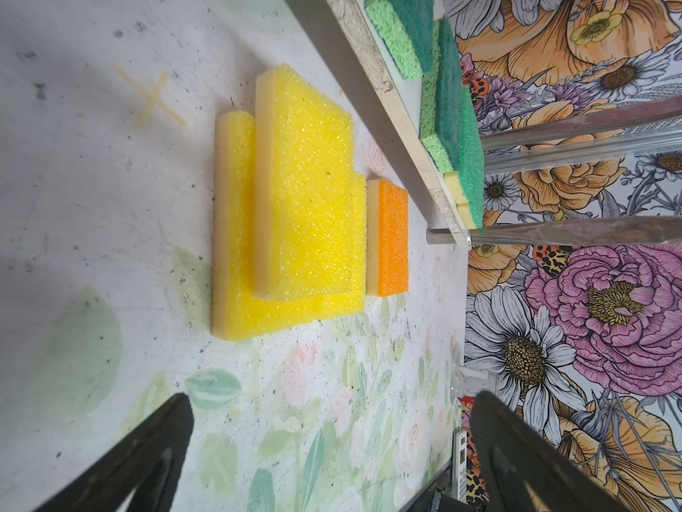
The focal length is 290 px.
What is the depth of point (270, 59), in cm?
19.9
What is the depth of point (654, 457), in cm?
56.6
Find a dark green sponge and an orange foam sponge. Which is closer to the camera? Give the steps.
Dark green sponge: pixel (402, 18), depth ≈ 17.8 cm
Orange foam sponge: pixel (388, 199), depth ≈ 30.6 cm
Comparison: 17.8 < 30.6
Closer to the camera: dark green sponge
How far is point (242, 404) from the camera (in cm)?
17.6
